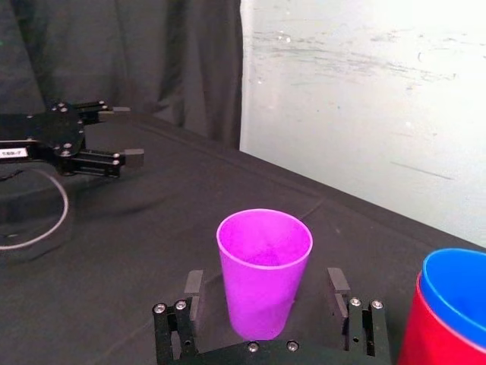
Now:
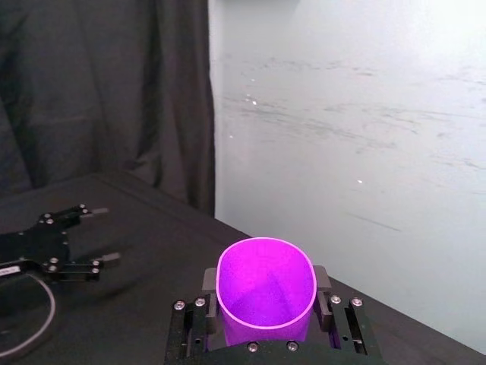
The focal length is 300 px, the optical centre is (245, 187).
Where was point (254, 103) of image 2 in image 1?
[288, 40]
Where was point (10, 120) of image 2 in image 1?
[24, 41]
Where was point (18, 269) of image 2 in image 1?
[25, 153]
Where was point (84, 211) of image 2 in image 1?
[104, 107]
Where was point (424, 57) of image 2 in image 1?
out of view
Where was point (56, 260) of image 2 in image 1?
[70, 145]
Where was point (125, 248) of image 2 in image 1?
[147, 172]
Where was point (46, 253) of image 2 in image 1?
[59, 138]
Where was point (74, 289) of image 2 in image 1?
[91, 204]
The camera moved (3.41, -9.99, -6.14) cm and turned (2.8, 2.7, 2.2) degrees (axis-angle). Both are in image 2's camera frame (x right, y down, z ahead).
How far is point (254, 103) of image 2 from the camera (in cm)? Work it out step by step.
Same point in image 1: (288, 40)
Lens distortion: small
Without the rotation = (288, 40) rotated by (-2.8, -2.7, -2.2) degrees = (268, 57)
Parallax in y = 57 − 103 = -46 px
Pixels from centre = 57 − 187 = -130 px
Depth = (focal length × move down − pixels from centre × move ahead) ÷ parallax = (300 × (-9.99) − (-130) × (-6.14)) ÷ (-46) = (-2997 − 798.2) ÷ (-46) = -3795.2 ÷ (-46) = 82.5 cm
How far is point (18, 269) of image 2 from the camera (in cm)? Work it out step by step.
Same point in image 1: (25, 153)
Lens distortion: small
Without the rotation = (25, 153) rotated by (-2.8, -2.7, -2.2) degrees = (2, 176)
Parallax in y = 176 − 269 = -93 px
Pixels from centre = 176 − 187 = -11 px
Depth = (focal length × move down − pixels from centre × move ahead) ÷ parallax = (300 × (-9.99) − (-11) × (-6.14)) ÷ (-93) = (-2997 − 67.54) ÷ (-93) = -3064.54 ÷ (-93) = 33.0 cm
